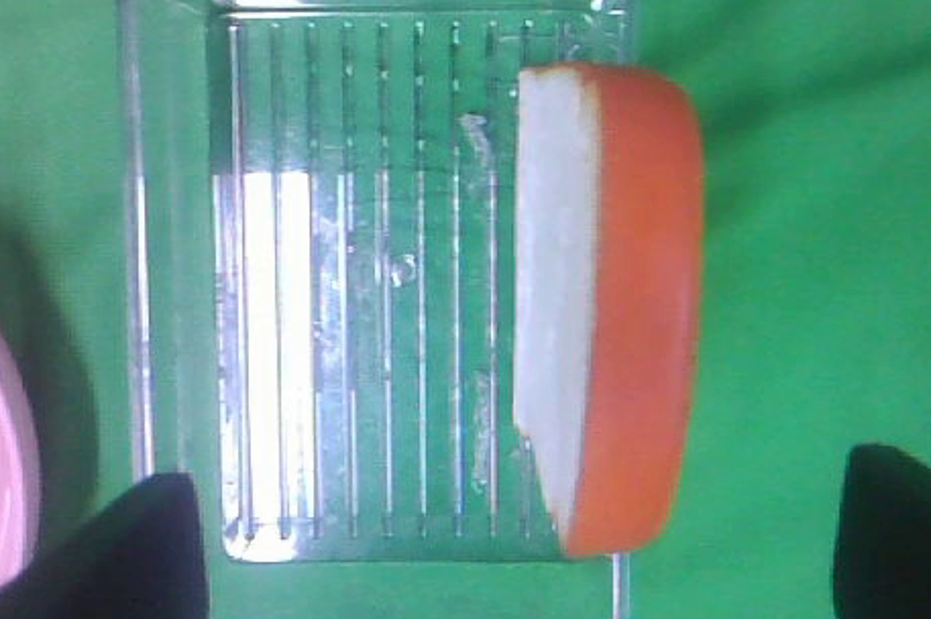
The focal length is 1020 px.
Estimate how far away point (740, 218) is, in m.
0.31
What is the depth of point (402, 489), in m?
0.33
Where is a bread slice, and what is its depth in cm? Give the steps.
Location: (610, 141)
Opposite edges: (604, 553), (611, 68)
Span in pixels = √((611 - 604)² + (553 - 68)²) = 485 px
True span ≈ 9.4 cm
Depth = focal length · true span / span in pixels = 1020 · 9.4 / 485 = 19.8 cm
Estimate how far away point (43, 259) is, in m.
0.32
